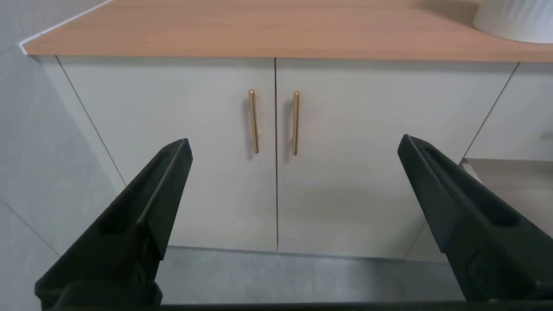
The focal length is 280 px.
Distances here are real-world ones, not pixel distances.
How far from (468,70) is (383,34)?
14.8 centimetres

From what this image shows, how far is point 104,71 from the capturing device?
49.1cm

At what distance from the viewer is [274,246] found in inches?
33.58

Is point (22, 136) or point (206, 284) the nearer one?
point (22, 136)

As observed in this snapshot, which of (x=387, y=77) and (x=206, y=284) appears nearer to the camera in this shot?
(x=387, y=77)

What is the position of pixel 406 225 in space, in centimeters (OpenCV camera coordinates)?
(34.4, 17.6, 73.3)

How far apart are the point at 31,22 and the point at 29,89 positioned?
115mm

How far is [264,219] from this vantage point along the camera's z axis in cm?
76.1

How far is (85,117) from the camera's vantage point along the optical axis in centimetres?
56.8

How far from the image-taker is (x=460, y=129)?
0.515 m

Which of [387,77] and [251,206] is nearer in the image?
[387,77]

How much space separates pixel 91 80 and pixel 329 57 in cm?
42.5

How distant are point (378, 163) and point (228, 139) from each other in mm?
318

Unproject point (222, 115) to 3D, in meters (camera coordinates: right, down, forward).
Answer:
(-0.100, -0.082, 0.535)

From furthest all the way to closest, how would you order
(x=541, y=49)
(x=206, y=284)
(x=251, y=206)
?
(x=206, y=284)
(x=251, y=206)
(x=541, y=49)

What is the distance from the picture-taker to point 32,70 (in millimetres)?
482

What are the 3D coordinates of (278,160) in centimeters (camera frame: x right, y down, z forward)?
(0.7, 0.3, 60.5)

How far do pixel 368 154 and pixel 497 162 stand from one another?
0.893 feet

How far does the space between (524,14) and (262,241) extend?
29.53 inches

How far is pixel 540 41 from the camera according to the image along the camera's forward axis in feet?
1.386

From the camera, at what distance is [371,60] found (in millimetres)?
439

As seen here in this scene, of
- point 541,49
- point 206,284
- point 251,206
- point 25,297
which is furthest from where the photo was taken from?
point 206,284

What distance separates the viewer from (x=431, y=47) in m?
0.428
